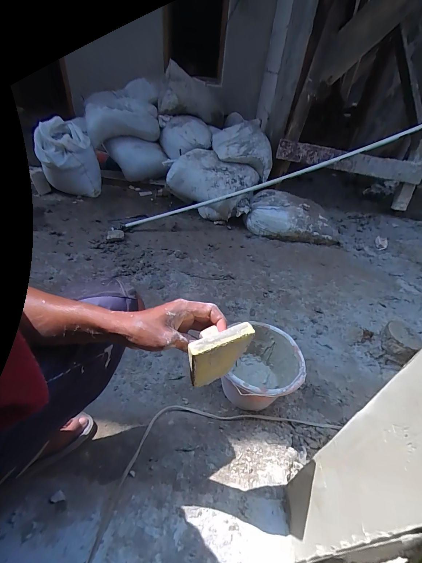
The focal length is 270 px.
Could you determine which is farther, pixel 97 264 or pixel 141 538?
pixel 97 264

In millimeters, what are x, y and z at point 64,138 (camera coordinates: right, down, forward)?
(-816, -794, 1500)

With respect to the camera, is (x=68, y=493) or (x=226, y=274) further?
(x=226, y=274)

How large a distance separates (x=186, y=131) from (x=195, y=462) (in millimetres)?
1707

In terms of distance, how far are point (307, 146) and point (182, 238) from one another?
0.864m

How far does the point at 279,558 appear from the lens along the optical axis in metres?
0.489

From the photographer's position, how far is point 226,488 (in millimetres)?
564

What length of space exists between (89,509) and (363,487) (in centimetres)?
48.8

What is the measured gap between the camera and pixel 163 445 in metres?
0.626

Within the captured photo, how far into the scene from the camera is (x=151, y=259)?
49.28 inches

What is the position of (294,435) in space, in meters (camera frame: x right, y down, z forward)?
(0.221, 0.406, 0.711)

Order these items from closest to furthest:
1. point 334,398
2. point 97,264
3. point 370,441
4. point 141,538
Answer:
point 370,441, point 141,538, point 334,398, point 97,264

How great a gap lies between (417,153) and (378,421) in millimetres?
1697

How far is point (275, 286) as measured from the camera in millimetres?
1187

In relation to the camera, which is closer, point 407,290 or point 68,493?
point 68,493

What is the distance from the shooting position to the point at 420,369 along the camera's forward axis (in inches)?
10.37

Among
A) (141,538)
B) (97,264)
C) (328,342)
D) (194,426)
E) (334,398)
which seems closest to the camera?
(141,538)

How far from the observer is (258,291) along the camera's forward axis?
1158 mm

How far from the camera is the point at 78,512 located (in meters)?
0.505

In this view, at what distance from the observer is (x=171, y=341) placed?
1.161 ft

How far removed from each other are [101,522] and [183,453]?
19.0cm

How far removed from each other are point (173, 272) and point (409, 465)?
1017 mm

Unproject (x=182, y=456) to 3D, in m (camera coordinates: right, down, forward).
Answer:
(-0.065, 0.397, 0.612)
